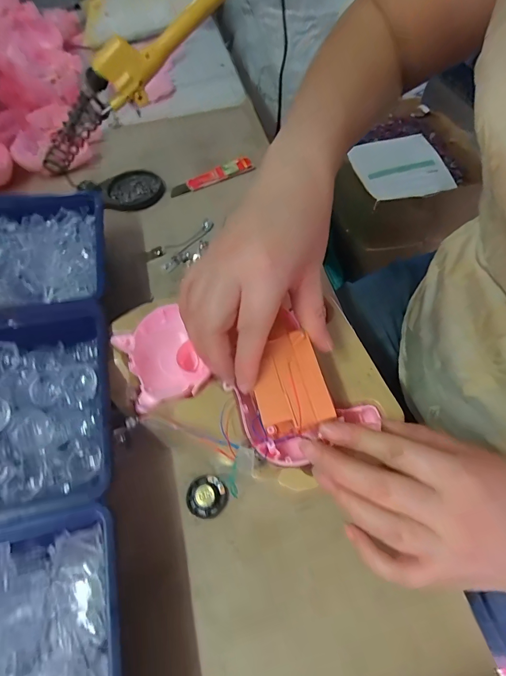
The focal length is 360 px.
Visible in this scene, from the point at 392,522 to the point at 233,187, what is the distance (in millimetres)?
377

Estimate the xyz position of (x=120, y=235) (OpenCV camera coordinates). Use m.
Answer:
(-0.146, -0.112, 0.392)

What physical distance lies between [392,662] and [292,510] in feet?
0.301

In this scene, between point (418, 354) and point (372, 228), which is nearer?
point (418, 354)

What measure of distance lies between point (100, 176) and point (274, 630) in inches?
19.52

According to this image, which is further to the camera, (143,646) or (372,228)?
(372,228)

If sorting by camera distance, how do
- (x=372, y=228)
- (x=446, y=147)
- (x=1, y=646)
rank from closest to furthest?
(x=1, y=646) < (x=372, y=228) < (x=446, y=147)

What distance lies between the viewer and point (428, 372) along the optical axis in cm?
29.7

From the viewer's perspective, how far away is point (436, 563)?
186mm

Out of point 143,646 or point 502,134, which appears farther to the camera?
point 143,646

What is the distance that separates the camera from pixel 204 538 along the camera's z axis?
237 mm

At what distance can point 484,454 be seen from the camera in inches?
8.20

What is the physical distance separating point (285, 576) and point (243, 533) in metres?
0.036

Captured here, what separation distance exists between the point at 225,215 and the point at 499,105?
0.879 feet

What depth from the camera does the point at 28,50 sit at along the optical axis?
47.6 cm

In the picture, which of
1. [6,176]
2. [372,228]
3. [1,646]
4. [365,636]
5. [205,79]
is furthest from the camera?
[372,228]

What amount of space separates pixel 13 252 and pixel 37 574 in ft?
0.837

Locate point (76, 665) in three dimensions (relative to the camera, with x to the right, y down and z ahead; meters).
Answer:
(-0.085, 0.158, 0.173)

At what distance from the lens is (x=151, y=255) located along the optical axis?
368 millimetres

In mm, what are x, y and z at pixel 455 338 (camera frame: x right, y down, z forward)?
(158, 1, 280)

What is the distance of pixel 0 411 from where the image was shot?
0.806 ft

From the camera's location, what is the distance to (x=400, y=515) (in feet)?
0.607

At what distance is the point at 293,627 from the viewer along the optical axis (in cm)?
21.2
